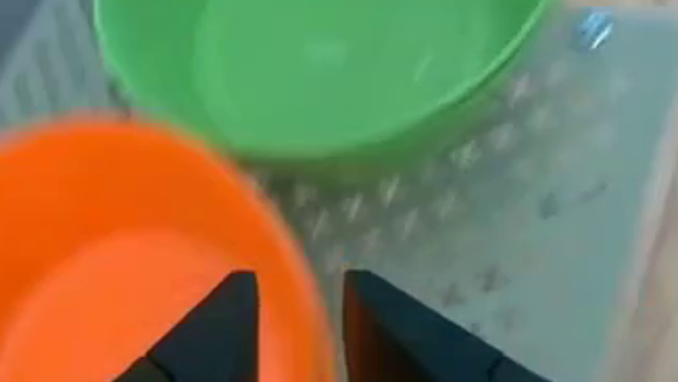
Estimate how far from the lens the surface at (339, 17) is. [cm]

~20.8 cm

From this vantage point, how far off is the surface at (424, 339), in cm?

~8.1 cm

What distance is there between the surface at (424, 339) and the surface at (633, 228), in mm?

~117 mm

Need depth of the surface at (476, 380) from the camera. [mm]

~72 mm

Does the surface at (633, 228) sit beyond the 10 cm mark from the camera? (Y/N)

Y

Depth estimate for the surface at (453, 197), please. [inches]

~7.6 in

